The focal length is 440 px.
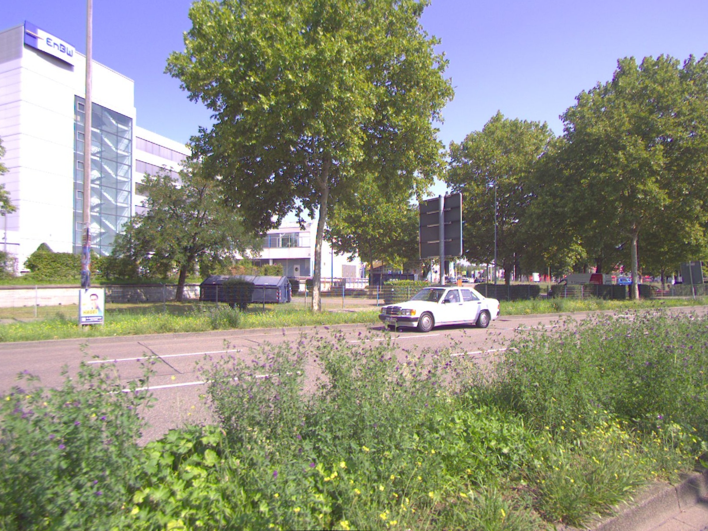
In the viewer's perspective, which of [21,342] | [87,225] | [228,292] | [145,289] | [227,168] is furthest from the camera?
[145,289]

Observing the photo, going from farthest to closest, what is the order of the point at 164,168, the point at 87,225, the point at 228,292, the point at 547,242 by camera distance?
the point at 547,242, the point at 164,168, the point at 228,292, the point at 87,225

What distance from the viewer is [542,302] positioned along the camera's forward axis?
21.9 meters

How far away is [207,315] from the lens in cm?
1225

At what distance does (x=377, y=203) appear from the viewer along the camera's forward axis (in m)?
40.1

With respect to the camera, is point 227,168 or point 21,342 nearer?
point 21,342

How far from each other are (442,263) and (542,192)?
1447cm

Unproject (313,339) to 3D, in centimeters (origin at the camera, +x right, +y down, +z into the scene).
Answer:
(-100, 173, 1054)

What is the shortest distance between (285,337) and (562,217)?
23945 millimetres

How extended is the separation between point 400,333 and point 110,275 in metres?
26.6

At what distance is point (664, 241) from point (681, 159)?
13.8m

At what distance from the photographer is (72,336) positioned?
10.1 m

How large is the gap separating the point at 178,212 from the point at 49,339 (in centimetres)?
1827

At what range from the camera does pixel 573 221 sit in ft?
96.9

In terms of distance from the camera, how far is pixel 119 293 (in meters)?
29.9

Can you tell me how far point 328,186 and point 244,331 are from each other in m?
7.39

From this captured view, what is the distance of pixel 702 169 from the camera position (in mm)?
28372

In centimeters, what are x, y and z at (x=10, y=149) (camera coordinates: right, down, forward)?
(-3939, -1283, 4801)

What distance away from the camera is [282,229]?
77.9 metres

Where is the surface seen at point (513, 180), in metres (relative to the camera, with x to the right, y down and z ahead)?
(12.35, -6.31, 34.56)

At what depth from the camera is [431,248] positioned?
20.5m

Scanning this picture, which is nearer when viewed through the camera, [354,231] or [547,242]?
[547,242]

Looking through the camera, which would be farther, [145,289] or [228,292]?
[145,289]
